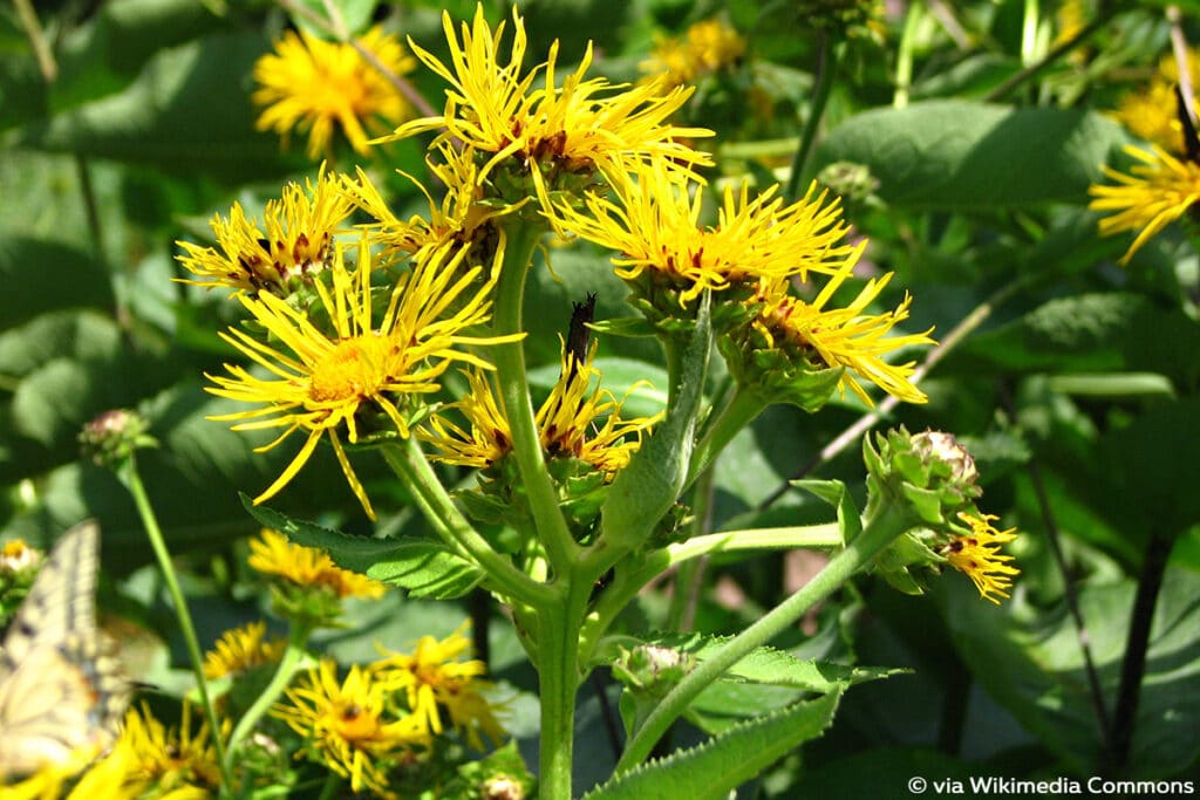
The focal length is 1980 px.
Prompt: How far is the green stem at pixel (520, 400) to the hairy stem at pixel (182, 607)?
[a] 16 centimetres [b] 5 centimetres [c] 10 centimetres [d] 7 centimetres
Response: a

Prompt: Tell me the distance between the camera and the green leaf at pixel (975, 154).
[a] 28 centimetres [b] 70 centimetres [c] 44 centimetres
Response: b

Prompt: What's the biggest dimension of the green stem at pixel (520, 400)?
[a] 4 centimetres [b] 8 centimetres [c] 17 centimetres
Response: b

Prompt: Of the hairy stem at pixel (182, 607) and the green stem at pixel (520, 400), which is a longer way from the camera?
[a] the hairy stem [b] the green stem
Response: a

